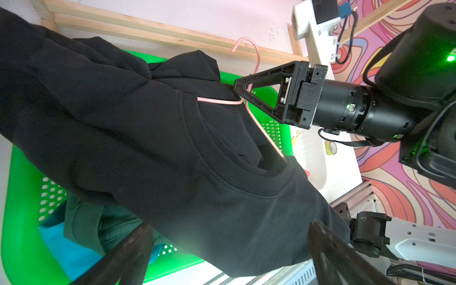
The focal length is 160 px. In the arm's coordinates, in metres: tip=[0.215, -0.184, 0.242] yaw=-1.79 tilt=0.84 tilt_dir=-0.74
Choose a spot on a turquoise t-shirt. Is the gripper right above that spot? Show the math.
Turquoise t-shirt: pixel (69, 249)
Where the gripper would land: (196, 212)
Gap right in the picture ≈ -0.104 m
Gap up in the picture ≈ -0.033 m
Picture right, in the arm's axes = (cos(yaw), sin(yaw)) = (cos(-1.79), sin(-1.79)) = (-0.217, -0.976)
Picture up, in the arm's axes = (-sin(yaw), cos(yaw)) = (0.976, -0.217)
Move = gap right * picture right + gap up * picture up = -0.104 * (-0.217, -0.976) + (-0.033) * (0.976, -0.217) = (-0.010, 0.109) m
New position = tip + move = (0.215, -0.184) + (-0.010, 0.109) = (0.205, -0.075) m
Length of the move = sqrt((-0.010)^2 + 0.109^2) = 0.109 m
Lined up (within 0.02 m)? 0.109 >= 0.02, so no
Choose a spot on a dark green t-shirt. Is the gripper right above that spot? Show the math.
Dark green t-shirt: pixel (98, 222)
Where the gripper would land: (196, 212)
Gap right in the picture ≈ -0.079 m
Gap up in the picture ≈ -0.006 m
Picture right, in the arm's axes = (cos(yaw), sin(yaw)) = (cos(-1.79), sin(-1.79)) = (-0.217, -0.976)
Picture up, in the arm's axes = (-sin(yaw), cos(yaw)) = (0.976, -0.217)
Move = gap right * picture right + gap up * picture up = -0.079 * (-0.217, -0.976) + (-0.006) * (0.976, -0.217) = (0.011, 0.078) m
New position = tip + move = (0.215, -0.184) + (0.011, 0.078) = (0.226, -0.106) m
Length of the move = sqrt(0.011^2 + 0.078^2) = 0.079 m
Lined up (within 0.02 m)? 0.079 >= 0.02, so no
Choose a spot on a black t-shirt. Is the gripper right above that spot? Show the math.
Black t-shirt: pixel (148, 138)
Where the gripper would land: (196, 212)
Gap right in the picture ≈ -0.047 m
Gap up in the picture ≈ 0.065 m
Picture right, in the arm's axes = (cos(yaw), sin(yaw)) = (cos(-1.79), sin(-1.79)) = (-0.217, -0.976)
Picture up, in the arm's axes = (-sin(yaw), cos(yaw)) = (0.976, -0.217)
Move = gap right * picture right + gap up * picture up = -0.047 * (-0.217, -0.976) + 0.065 * (0.976, -0.217) = (0.074, 0.032) m
New position = tip + move = (0.215, -0.184) + (0.074, 0.032) = (0.289, -0.152) m
Length of the move = sqrt(0.074^2 + 0.032^2) = 0.081 m
Lined up (within 0.02 m)? 0.081 >= 0.02, so no
